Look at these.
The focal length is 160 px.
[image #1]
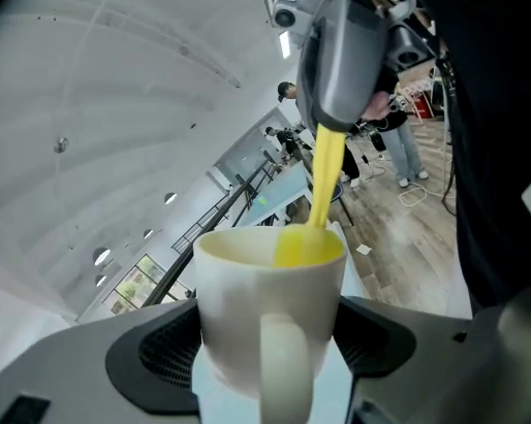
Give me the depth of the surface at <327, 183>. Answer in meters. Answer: about 0.08 meters
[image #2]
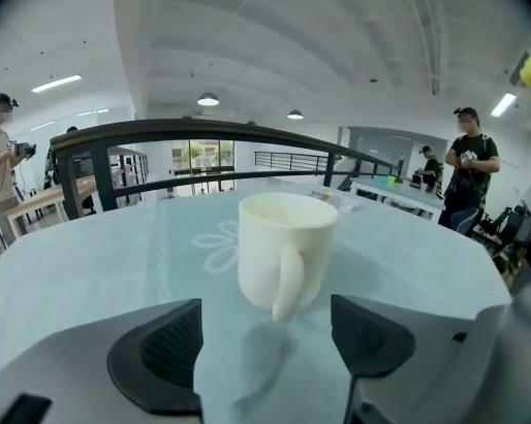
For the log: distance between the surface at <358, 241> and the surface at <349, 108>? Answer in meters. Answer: about 6.05 meters
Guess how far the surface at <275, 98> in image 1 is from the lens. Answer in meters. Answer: about 4.41 meters
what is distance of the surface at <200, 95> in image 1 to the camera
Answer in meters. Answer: about 3.63 meters
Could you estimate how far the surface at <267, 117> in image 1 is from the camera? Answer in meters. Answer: about 5.12 meters
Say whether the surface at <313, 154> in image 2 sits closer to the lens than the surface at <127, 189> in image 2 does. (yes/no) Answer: no
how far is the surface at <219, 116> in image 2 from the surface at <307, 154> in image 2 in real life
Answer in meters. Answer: about 3.96 meters
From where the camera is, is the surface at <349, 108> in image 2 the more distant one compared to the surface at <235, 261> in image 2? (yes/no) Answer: yes
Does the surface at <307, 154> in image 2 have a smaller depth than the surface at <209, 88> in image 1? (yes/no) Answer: no
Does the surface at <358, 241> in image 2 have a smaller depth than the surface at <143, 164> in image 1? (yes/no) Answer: yes
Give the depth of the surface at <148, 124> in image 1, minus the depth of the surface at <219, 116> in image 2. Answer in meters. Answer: -2.84 meters
